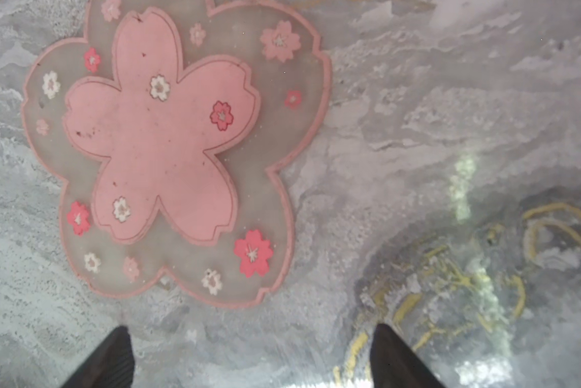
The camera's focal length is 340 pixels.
the pink flower coaster seen at 172,107 lateral side vs the fingertips = left
the pink flower coaster seen at 172,107 forward separation from the gripper tips along the approach axis = 3.2 inches
Wrist camera up/down from the gripper's centerline toward the pink flower coaster seen at 172,107 = up
